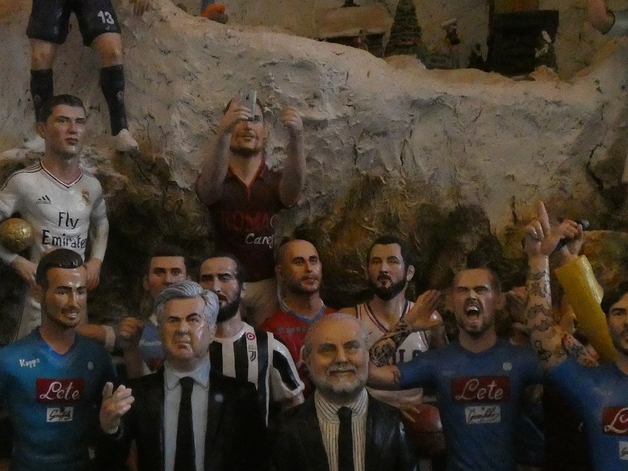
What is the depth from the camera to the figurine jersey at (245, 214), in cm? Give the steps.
Opposite edges: (264, 160), (269, 279)
Real span across the line of sight ≈ 13.0 cm
Span in the image = √((269 - 264)² + (279 - 160)²) = 119 px
Focal length ≈ 1000 px
Distance from the camera = focal length × real span / span in the image = 1000 × 13.0 / 119 = 109.2 cm
